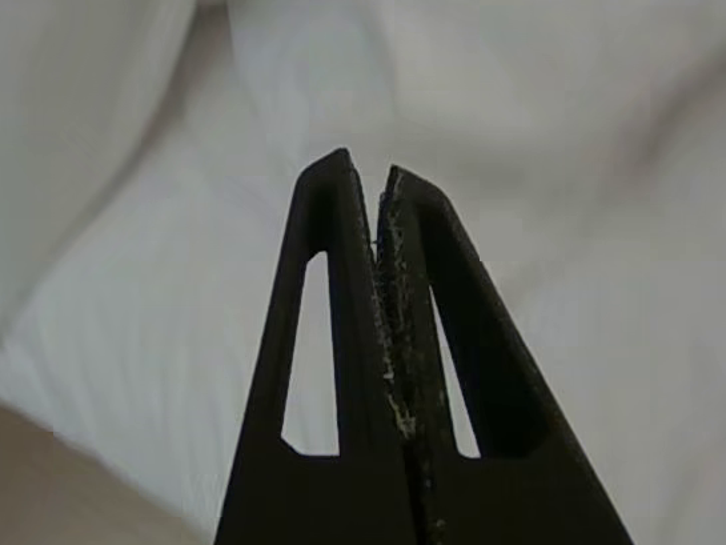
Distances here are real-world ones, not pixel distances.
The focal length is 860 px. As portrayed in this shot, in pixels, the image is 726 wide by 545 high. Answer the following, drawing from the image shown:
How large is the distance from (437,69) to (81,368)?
0.318m

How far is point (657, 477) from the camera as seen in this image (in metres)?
0.250

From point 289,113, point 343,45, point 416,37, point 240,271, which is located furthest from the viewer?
point 240,271

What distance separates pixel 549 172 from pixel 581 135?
1.5 cm

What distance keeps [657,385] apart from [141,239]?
301mm

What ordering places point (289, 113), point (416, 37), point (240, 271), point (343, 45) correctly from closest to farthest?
point (416, 37) < point (343, 45) < point (289, 113) < point (240, 271)

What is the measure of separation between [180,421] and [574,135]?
256 mm

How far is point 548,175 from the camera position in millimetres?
252

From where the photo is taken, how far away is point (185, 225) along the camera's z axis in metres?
0.448

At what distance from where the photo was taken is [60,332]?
1.637ft

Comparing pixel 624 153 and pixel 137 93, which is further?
pixel 137 93

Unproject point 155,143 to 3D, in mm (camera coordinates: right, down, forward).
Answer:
(-117, -73, 475)

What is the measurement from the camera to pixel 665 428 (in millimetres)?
252

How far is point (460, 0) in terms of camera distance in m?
0.236

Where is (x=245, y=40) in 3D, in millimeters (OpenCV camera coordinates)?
(-54, -107, 391)

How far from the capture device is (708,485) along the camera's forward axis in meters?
0.242

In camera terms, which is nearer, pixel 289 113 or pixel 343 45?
pixel 343 45

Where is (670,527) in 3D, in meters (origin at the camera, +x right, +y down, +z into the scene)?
(0.085, 0.070, 0.245)

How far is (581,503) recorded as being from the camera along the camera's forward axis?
0.263 feet

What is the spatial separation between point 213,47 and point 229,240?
0.096 m

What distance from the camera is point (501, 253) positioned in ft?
0.943

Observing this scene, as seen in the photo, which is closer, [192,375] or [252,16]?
[252,16]

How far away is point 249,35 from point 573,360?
0.689 ft
